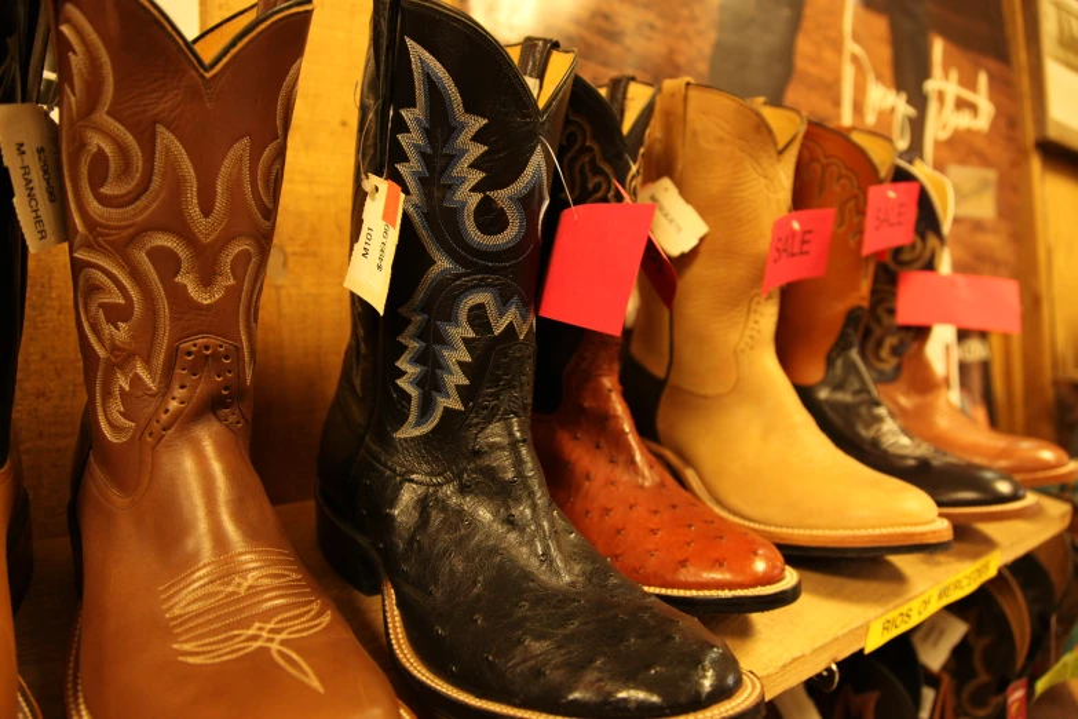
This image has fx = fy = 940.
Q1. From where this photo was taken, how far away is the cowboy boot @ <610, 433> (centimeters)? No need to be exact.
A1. Depth: 63 cm.

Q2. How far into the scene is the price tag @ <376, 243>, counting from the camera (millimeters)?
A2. The price tag @ <376, 243> sits about 492 mm away.

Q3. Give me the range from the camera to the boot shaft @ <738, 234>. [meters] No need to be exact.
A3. Maybe 0.71 m.

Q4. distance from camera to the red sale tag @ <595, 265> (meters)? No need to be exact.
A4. 0.55 m, roughly.

